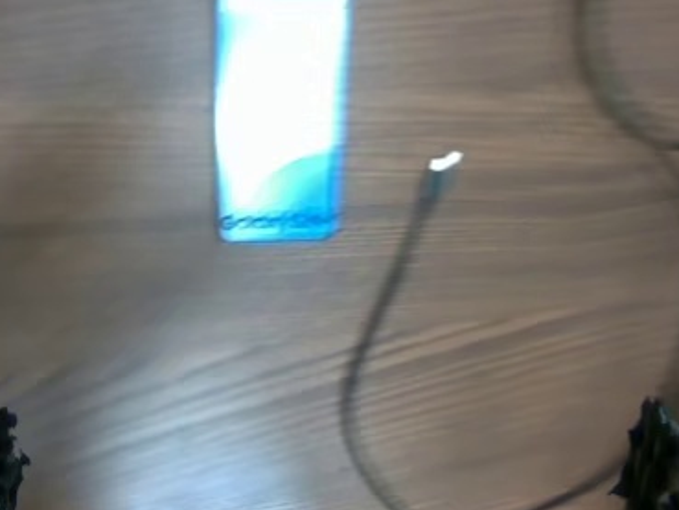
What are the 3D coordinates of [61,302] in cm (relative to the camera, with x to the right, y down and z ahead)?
(-16.9, 2.9, 35.4)

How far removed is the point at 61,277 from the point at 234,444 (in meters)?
0.160

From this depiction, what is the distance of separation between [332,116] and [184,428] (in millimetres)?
224

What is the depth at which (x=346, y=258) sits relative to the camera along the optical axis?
1.326 feet

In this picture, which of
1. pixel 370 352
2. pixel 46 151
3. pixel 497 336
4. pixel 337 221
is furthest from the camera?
pixel 497 336

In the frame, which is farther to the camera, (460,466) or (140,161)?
(460,466)

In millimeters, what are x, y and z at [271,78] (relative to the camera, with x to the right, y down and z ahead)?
(-42, -107, 358)

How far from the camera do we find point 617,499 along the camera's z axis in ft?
1.705

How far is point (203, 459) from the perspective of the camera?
15.78 inches

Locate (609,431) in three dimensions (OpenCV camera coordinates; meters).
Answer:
(0.219, 0.144, 0.502)

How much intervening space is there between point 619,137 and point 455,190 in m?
0.136

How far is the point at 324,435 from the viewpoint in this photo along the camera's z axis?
16.72 inches

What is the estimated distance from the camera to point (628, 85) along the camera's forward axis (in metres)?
0.443

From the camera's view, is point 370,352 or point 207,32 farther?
point 370,352

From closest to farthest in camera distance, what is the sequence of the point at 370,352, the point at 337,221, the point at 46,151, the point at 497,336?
the point at 46,151, the point at 337,221, the point at 370,352, the point at 497,336

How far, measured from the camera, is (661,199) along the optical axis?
1.546 feet

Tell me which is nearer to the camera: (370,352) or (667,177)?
(370,352)

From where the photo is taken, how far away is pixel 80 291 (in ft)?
1.167

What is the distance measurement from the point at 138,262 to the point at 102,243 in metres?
0.024

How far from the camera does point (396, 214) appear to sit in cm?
40.8

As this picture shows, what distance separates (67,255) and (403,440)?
0.268 m

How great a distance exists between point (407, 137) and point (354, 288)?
0.107 m

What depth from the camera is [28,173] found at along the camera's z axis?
13.16 inches
